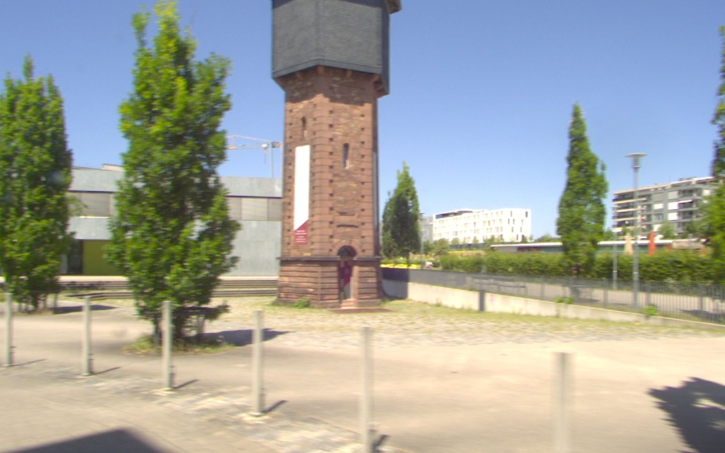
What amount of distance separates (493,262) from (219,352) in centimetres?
4595

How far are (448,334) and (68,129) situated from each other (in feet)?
41.7

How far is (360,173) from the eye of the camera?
94.2 feet

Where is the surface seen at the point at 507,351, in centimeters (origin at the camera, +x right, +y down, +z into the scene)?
(247, 205, 879)

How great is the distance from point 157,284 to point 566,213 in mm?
15123

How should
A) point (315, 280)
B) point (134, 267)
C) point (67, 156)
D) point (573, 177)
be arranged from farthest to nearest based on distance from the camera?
point (315, 280) → point (573, 177) → point (67, 156) → point (134, 267)

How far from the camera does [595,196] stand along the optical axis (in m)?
18.9

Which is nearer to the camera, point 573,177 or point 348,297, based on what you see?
point 573,177

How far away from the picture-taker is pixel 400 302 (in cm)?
3272

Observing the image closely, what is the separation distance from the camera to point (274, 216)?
4699 cm

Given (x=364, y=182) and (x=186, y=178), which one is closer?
(x=186, y=178)

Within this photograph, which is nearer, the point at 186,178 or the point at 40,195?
the point at 186,178

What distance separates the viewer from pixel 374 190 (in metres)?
29.6

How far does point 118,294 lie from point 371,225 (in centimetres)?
1800

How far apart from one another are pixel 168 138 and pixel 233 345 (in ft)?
11.3

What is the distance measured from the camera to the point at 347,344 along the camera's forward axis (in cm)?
953

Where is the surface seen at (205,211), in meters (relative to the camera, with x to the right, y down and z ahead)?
(-2.57, -0.24, 8.77)

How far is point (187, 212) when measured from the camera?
8.90 metres

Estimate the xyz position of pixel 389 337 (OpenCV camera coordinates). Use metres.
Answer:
(0.57, 2.16, 10.54)

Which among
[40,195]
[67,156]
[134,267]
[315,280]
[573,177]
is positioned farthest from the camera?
[315,280]

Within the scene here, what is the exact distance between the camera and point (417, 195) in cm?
3944

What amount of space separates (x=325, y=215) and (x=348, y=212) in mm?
1314

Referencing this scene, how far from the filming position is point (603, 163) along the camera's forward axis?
19.0m
